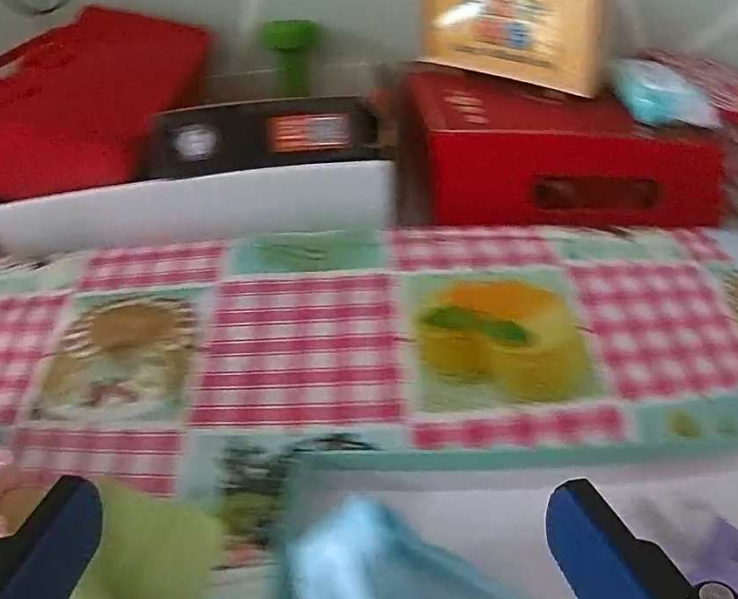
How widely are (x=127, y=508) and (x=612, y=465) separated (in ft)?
0.804

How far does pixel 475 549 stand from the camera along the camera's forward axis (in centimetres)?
22.1

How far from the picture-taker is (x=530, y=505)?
0.774ft

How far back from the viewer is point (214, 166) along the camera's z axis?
16.95 inches

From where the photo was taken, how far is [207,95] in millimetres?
683

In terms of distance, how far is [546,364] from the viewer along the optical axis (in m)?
0.307

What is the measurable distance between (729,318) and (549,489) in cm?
21.2

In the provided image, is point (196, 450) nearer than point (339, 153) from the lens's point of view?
Yes

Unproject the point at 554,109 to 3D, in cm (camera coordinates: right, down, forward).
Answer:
(19.5, -19.8, 51.1)

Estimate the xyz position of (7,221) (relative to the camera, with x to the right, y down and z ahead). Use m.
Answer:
(-0.363, -0.084, 0.450)

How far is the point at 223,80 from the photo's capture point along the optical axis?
26.41 inches

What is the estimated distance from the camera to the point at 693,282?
358mm

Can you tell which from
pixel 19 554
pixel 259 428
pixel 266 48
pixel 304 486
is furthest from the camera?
pixel 266 48

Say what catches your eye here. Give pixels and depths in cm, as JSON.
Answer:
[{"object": "black box", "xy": [267, 137], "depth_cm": 42.9}, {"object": "yellow carry box", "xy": [511, 15], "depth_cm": 50.1}, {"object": "white tray", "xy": [703, 477], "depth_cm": 23.6}, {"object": "long white dish", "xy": [188, 215], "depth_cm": 44.9}]

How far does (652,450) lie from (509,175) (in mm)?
309

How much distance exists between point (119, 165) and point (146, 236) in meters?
0.071

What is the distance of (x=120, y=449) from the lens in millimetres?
270

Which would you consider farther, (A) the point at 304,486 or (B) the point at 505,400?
(B) the point at 505,400
